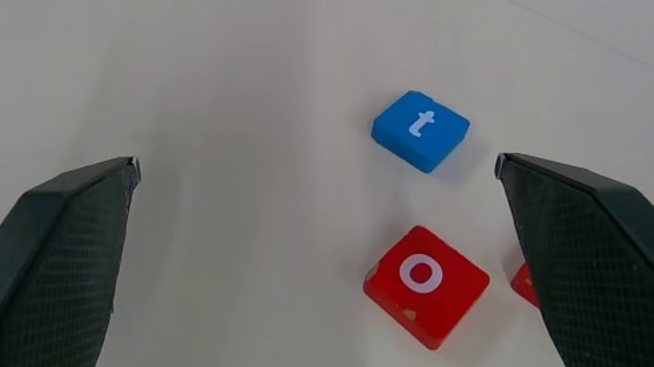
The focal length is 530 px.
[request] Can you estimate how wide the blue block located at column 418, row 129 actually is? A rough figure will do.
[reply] It's about 31 mm across.
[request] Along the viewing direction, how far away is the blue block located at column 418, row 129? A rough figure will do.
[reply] It's 213 mm away.
